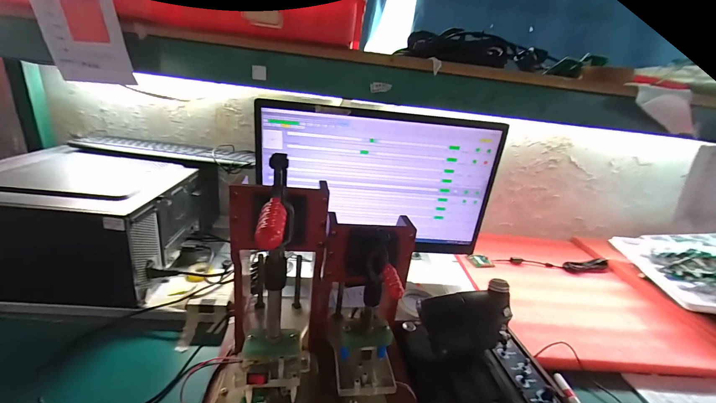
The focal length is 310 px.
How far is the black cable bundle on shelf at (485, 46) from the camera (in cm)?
55.5
